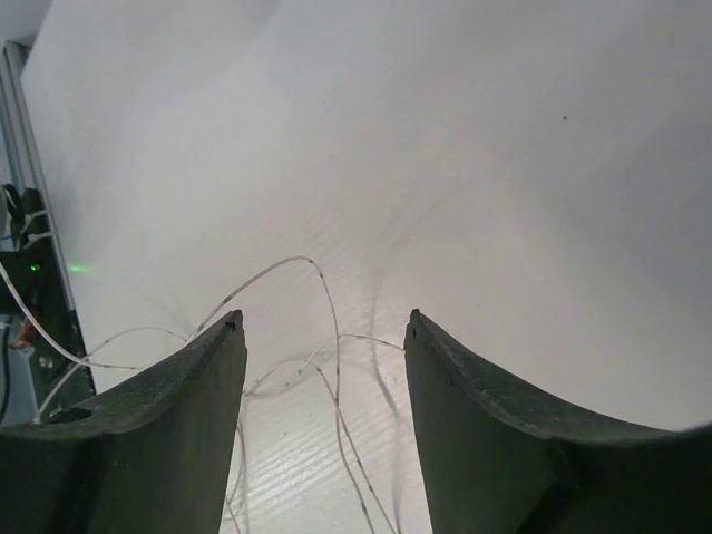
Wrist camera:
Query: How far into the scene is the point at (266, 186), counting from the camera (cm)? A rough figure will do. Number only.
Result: 28
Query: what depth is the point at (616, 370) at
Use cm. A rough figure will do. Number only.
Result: 17
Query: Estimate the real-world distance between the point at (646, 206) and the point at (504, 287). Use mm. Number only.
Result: 56
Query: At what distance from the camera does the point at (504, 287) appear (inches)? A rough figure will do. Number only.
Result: 8
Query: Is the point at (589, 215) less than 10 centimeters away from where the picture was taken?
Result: no
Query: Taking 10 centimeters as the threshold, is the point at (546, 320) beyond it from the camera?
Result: yes
